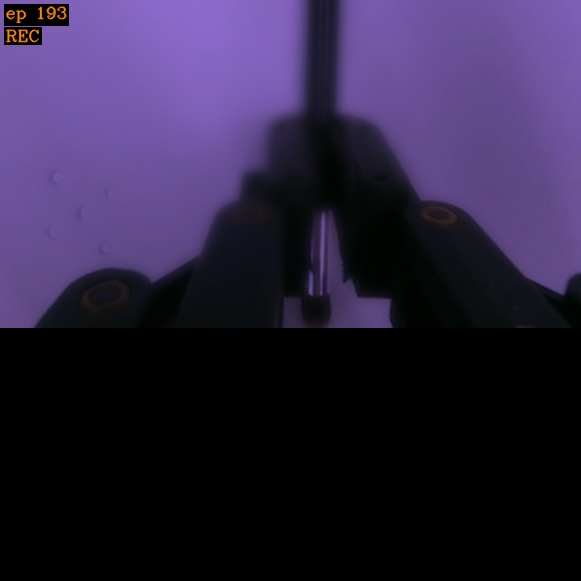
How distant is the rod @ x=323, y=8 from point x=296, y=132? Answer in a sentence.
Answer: The actual distance between point x=296, y=132 and the rod @ x=323, y=8 is close to 3.1 cm.
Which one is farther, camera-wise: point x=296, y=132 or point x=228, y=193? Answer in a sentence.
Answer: Of point x=296, y=132 and point x=228, y=193, the one sitting further away is point x=228, y=193.
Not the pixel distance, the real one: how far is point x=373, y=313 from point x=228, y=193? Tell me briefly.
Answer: The Euclidean distance from point x=373, y=313 to point x=228, y=193 measures 5.0 cm.
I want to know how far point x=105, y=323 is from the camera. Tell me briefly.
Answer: The picture puts point x=105, y=323 at a depth of 5.1 cm.
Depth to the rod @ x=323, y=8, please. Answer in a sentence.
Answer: The distance from the camera to the rod @ x=323, y=8 is 9.6 cm.
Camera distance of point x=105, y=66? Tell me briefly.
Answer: The scene depth at point x=105, y=66 is 10.4 cm.
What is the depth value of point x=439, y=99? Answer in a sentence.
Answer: From the viewpoint of this photo, point x=439, y=99 is 10.5 cm away.
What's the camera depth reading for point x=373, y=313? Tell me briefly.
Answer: The camera is separated from point x=373, y=313 by 11.4 cm.
